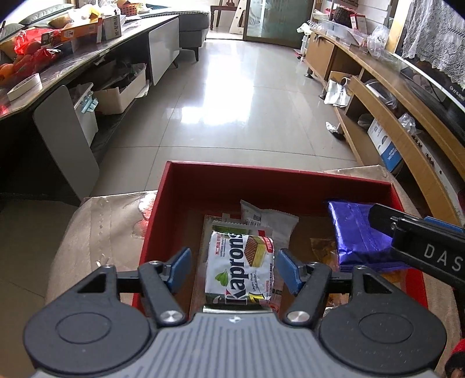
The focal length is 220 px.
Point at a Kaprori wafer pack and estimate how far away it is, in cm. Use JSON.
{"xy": [239, 263], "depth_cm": 18.2}
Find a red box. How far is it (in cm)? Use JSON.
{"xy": [192, 190], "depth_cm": 24.2}
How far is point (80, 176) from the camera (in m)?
0.41
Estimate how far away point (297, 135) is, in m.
0.86
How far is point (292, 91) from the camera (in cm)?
114.1
